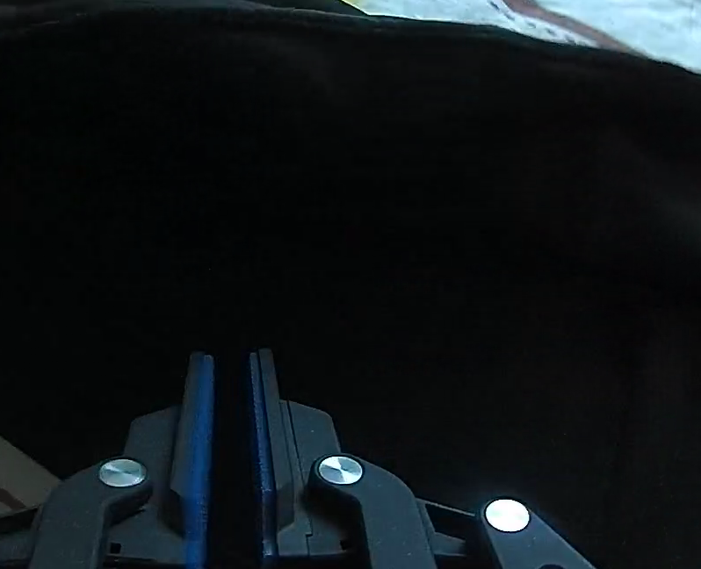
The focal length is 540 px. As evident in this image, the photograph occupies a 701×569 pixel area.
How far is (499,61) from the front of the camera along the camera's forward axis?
0.134 metres

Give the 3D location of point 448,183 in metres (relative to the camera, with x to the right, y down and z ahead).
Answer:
(0.027, -0.027, 0.143)

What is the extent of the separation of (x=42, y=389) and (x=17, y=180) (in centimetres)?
6.2

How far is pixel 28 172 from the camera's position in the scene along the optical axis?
13.3cm

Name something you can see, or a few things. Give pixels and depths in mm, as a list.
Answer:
- pants (227,171): 137 mm

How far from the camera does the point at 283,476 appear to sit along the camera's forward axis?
0.081 m

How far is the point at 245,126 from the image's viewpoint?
0.130 meters

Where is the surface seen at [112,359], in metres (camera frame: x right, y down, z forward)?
(-0.061, 0.021, 0.130)

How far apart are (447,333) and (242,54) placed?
92 mm

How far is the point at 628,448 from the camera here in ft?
0.442

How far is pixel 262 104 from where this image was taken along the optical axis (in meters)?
0.128

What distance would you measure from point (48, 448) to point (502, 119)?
15.2 centimetres

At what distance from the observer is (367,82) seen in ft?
0.431

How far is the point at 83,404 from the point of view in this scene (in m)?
0.126

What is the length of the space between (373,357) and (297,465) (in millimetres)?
60
